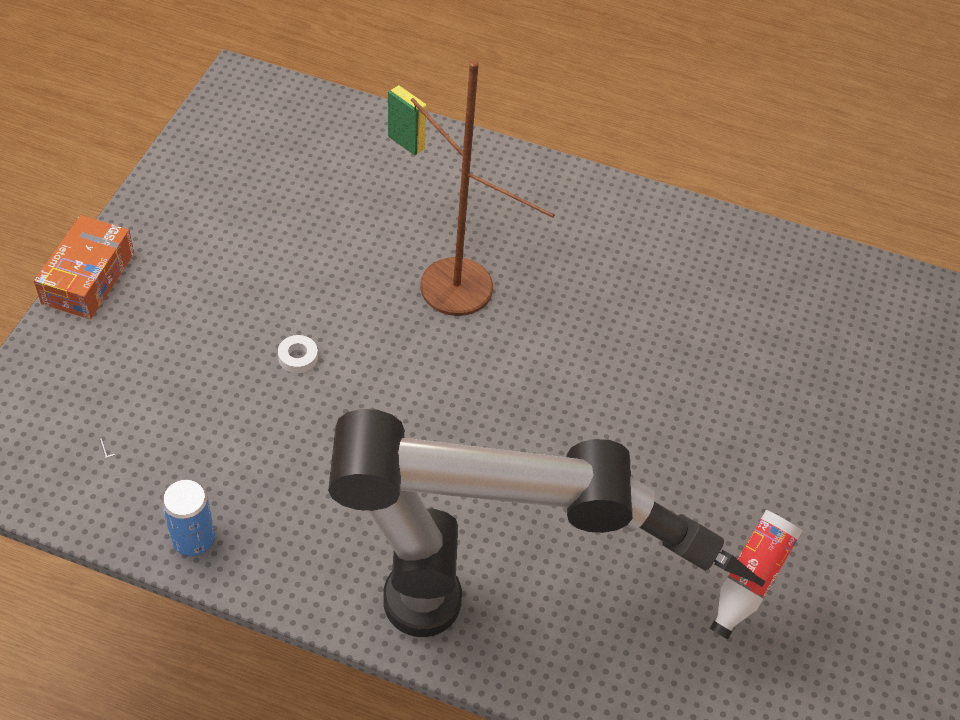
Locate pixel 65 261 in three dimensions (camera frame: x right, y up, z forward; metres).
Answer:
(-0.702, 0.167, 2.270)

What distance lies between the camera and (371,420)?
1674mm

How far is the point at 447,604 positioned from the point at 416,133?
2.478 feet

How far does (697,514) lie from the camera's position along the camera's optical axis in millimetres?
2127

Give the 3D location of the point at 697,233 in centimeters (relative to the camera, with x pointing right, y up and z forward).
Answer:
(40.4, 23.5, 248.7)

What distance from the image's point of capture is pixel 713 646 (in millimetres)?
1993

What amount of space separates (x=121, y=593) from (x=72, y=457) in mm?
981

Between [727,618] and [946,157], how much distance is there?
2.569m

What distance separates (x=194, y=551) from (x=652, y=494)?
696 millimetres

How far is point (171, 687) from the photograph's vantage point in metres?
2.887

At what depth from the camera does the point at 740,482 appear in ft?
7.113

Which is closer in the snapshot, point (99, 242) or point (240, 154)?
point (99, 242)

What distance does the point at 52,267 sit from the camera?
2.260 metres

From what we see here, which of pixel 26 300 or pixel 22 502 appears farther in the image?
pixel 26 300

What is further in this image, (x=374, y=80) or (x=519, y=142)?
(x=374, y=80)

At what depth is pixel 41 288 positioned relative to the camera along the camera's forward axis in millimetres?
2252

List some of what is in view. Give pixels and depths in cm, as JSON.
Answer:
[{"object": "box", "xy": [84, 267], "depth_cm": 226.5}, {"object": "can", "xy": [188, 517], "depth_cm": 193.2}]

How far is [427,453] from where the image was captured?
5.560 ft
